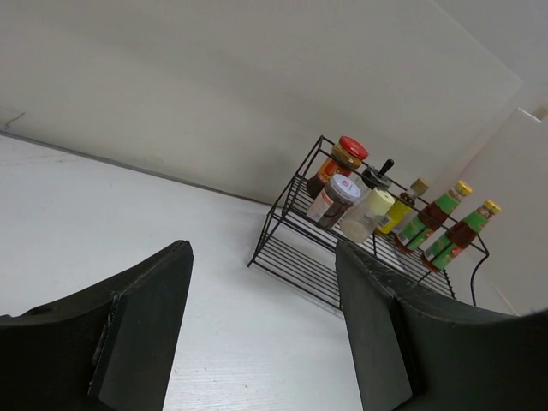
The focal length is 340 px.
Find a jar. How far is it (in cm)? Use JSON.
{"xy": [341, 193], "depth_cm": 57.8}
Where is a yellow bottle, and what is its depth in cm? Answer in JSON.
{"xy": [400, 209], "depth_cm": 69.4}
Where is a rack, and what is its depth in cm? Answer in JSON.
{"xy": [282, 256], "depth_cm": 73.9}
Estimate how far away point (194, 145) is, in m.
0.740
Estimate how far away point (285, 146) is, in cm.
80.4
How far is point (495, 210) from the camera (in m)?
0.659
